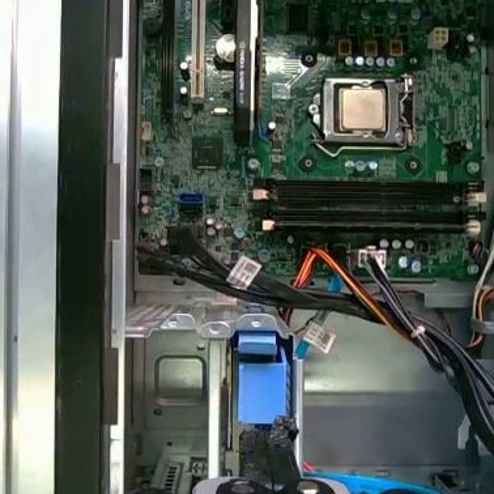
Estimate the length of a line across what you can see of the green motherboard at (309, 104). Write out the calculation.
True size ≈ 24.3 cm
Endpoints: (140, 101), (482, 108)
Size in the image = √((482 − 140)² + (108 − 101)²) = 342 px
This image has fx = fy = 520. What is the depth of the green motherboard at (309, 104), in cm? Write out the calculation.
Depth = focal length × true size / size in the image = 520 × 24.3 / 342 = 36.9 cm
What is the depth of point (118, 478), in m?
0.21
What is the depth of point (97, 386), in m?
0.21
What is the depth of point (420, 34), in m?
0.37
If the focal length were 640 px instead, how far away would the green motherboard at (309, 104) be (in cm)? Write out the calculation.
Depth = focal length × true size / size in the image = 640 × 24.3 / 342 = 45.5 cm
